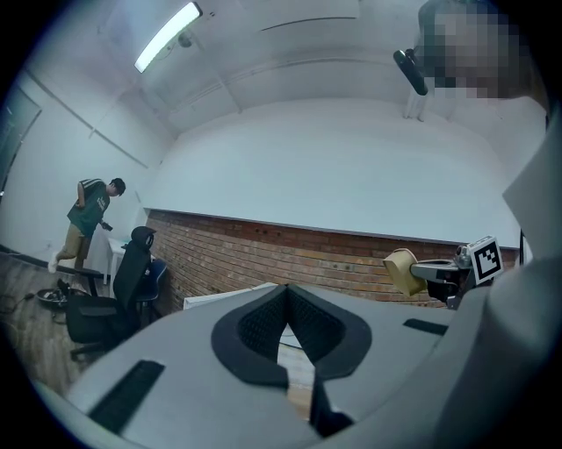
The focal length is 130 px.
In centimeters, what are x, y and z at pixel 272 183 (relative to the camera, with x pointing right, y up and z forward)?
(-8.0, 31.7, 105.1)

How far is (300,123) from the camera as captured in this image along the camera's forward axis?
3.991 feet

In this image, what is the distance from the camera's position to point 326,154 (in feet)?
3.316

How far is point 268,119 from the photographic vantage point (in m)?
1.382

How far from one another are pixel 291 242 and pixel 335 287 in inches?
18.08

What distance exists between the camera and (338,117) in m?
1.120

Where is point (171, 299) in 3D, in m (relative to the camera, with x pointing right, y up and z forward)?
(-1.281, -0.893, 1.140)

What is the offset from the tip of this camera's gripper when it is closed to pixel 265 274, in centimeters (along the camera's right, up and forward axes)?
(-13.8, -35.2, 87.0)

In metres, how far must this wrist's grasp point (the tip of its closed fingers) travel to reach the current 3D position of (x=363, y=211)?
0.881

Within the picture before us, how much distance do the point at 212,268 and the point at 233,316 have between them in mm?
1284

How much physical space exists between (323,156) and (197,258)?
154.0cm

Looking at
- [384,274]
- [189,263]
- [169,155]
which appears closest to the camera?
[384,274]

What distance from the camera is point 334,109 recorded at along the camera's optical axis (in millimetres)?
1183

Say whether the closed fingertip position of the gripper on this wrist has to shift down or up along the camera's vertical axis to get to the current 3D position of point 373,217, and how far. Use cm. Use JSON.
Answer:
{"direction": "up", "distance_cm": 8.4}

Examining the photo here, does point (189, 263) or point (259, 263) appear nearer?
point (259, 263)

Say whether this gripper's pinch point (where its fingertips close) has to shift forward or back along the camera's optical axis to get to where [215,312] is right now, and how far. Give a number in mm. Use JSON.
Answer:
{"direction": "back", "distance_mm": 46}

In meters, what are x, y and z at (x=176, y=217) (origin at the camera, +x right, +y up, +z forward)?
(-1.440, 0.075, 1.516)

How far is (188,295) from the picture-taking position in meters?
1.102

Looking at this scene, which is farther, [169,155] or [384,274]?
[169,155]

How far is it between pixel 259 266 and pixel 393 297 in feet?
3.375

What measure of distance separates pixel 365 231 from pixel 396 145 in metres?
0.903

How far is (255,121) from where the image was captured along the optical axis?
1438mm

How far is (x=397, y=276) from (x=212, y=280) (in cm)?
130.1

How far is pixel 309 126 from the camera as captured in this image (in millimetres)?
1167

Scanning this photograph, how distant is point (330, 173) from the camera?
94.7 cm

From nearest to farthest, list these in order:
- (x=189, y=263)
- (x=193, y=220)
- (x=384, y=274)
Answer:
(x=384, y=274), (x=189, y=263), (x=193, y=220)

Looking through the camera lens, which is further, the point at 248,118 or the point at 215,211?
the point at 248,118
